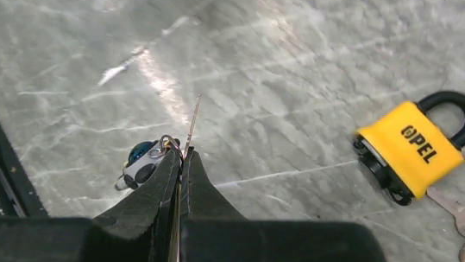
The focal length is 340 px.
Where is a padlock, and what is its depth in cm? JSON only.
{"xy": [405, 153], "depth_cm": 18.6}
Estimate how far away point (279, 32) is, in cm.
23.1
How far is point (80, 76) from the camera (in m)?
0.276
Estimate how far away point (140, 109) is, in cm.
26.1
